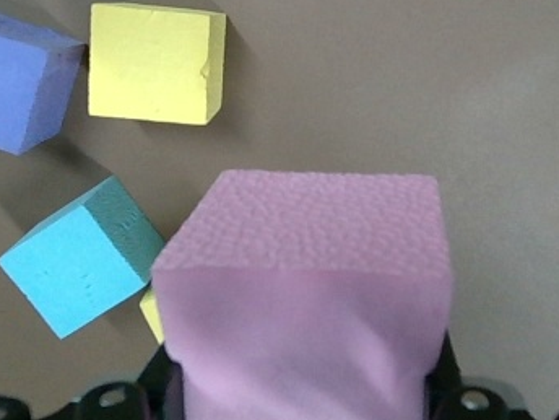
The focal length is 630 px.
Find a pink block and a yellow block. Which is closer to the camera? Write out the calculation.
Pink block: at (301, 282), depth ≈ 12.0 cm
Yellow block: at (156, 57), depth ≈ 32.9 cm
Comparison: 12.0 < 32.9
Answer: pink block
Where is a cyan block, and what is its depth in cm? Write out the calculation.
Pixel: (83, 258)
Opposite edges: (54, 215), (119, 302)
Size in the image = √((119 - 54)² + (302 - 215)²) = 109 px
True size ≈ 6.1 cm
Distance = focal length × true size / size in the image = 630 × 6.1 / 109 = 35.3 cm
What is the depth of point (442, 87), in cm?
40.2
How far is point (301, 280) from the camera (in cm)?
12.0
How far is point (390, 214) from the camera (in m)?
0.14
